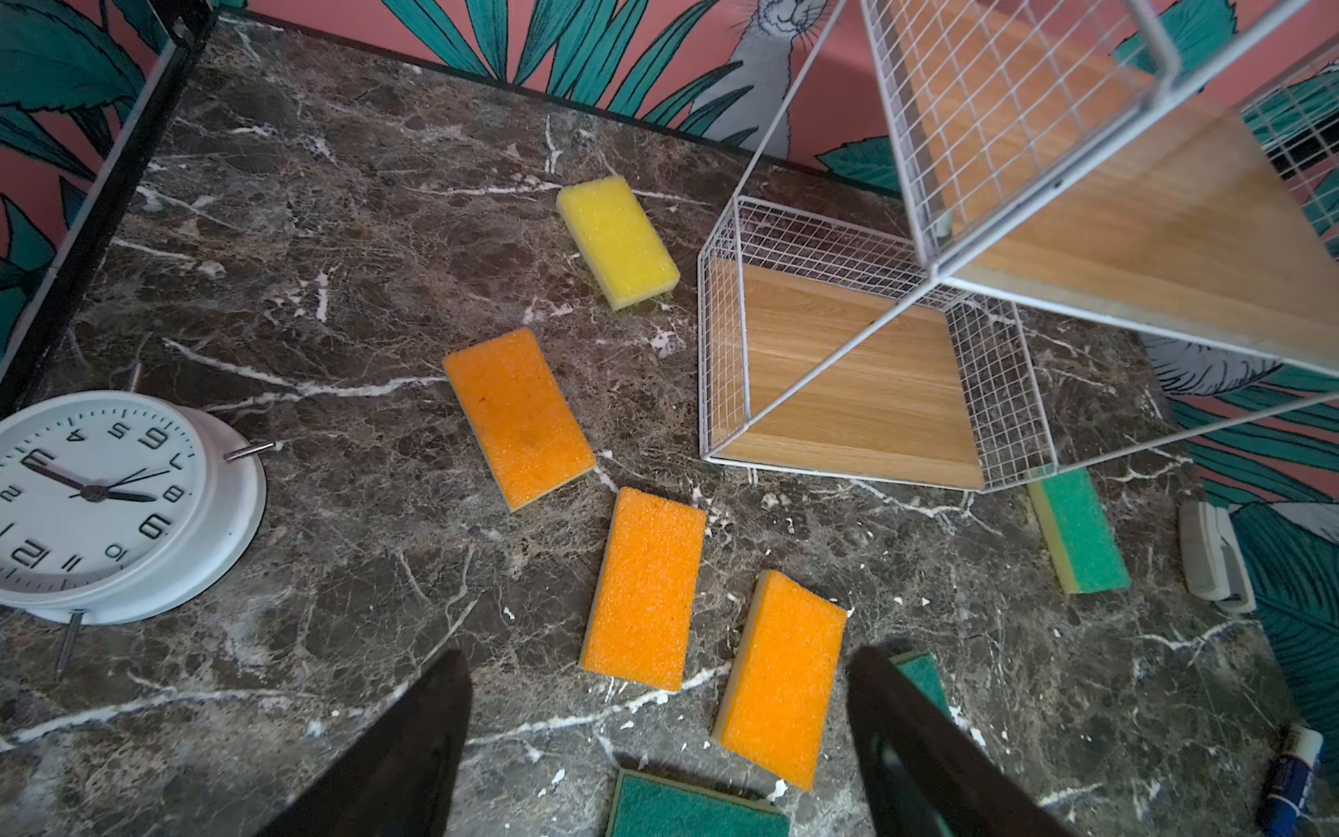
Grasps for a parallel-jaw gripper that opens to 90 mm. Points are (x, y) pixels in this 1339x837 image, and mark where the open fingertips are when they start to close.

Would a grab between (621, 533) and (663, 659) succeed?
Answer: No

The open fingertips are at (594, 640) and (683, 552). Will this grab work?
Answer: No

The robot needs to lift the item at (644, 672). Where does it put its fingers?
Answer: [[584, 569], [699, 599]]

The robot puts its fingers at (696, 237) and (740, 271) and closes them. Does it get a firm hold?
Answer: No

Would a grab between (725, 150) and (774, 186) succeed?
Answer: Yes

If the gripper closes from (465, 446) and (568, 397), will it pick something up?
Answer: Yes

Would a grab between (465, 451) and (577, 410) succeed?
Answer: Yes

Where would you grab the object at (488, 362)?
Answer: [[460, 446], [572, 395]]

